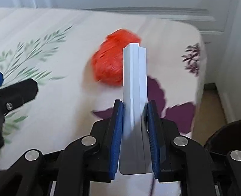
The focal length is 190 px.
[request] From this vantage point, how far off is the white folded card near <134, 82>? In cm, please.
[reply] 12.7
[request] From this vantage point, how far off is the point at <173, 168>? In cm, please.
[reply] 7.0
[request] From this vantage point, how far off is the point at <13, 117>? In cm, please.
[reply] 20.3
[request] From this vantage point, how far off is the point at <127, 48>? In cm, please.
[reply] 13.6
